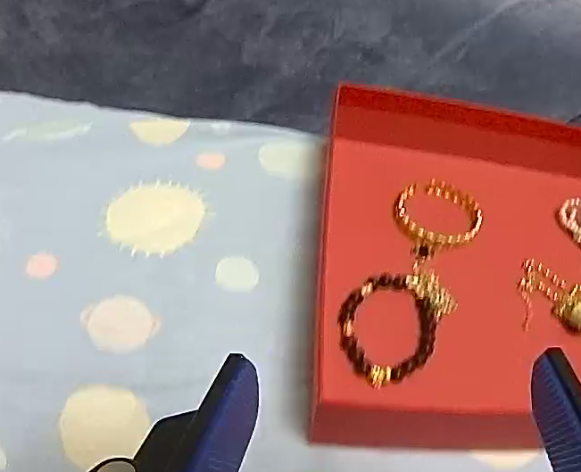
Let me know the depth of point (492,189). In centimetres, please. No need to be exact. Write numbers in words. thirty-nine centimetres
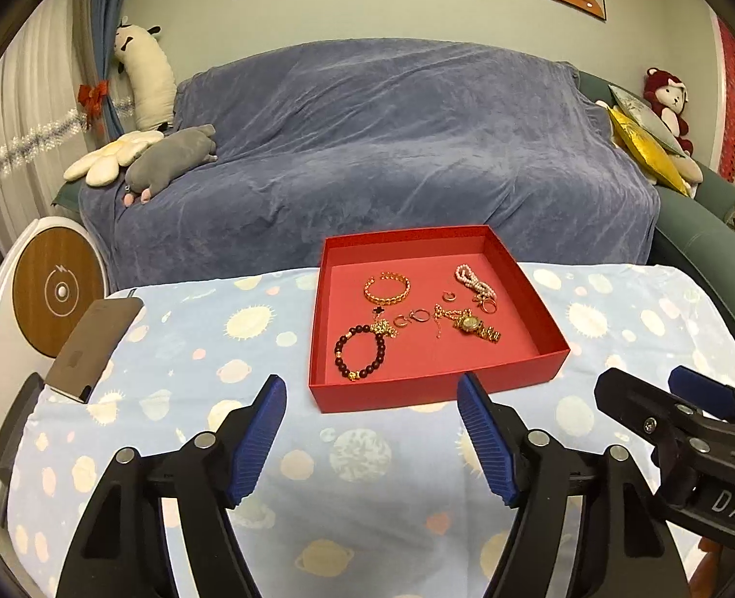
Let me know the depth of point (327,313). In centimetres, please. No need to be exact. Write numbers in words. thirty-six centimetres
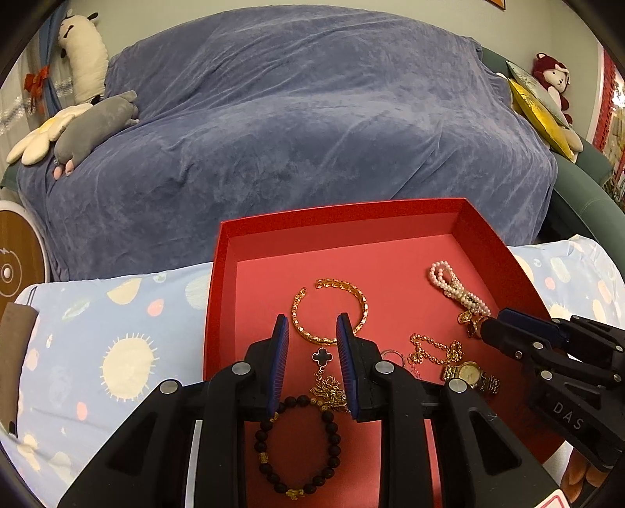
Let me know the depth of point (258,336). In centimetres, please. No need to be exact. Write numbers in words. seventeen centimetres
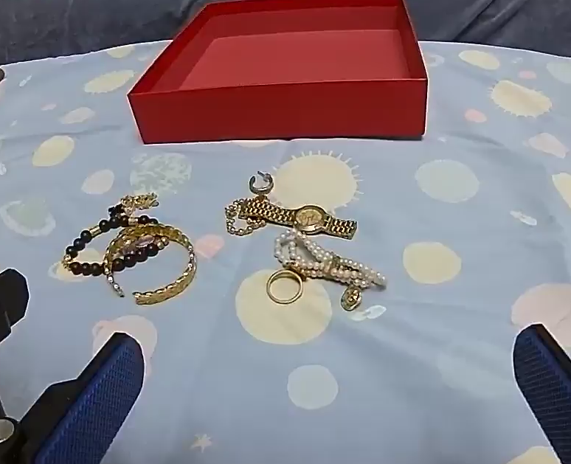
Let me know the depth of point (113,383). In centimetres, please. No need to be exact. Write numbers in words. nine centimetres
